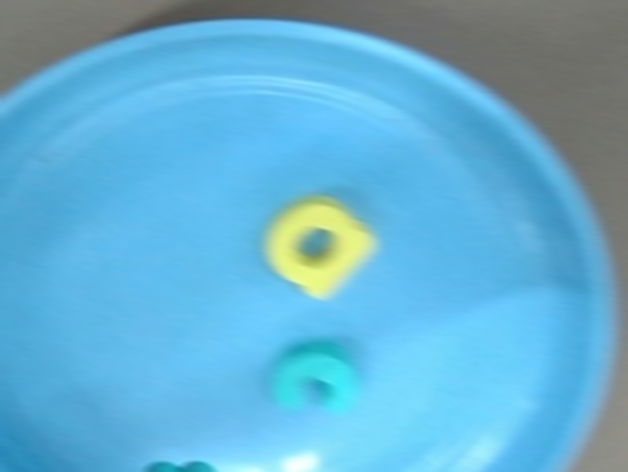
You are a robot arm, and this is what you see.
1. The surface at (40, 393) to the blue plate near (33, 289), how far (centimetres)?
3.6 cm
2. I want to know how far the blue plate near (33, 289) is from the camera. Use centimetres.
19.8 cm
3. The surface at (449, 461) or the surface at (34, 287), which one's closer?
the surface at (34, 287)
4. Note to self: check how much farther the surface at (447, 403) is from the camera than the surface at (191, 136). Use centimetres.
4.5 cm
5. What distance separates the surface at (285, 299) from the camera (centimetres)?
21.0 cm
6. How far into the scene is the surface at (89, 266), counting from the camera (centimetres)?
19.8 cm
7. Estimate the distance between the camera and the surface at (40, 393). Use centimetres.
21.2 cm
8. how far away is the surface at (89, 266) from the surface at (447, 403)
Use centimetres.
11.7 cm
